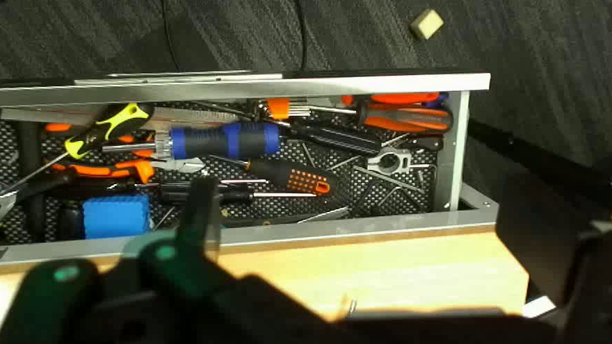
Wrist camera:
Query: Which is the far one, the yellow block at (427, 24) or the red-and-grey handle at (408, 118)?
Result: I'd go with the yellow block.
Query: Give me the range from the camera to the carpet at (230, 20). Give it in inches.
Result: I'd say 56 in.
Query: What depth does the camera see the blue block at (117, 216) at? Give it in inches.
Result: 22 in, roughly.
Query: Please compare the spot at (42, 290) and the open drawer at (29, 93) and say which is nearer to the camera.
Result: That would be the spot at (42, 290).
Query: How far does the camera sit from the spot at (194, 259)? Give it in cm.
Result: It's about 11 cm away.
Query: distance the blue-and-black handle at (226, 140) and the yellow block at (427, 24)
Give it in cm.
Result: I'd say 120 cm.
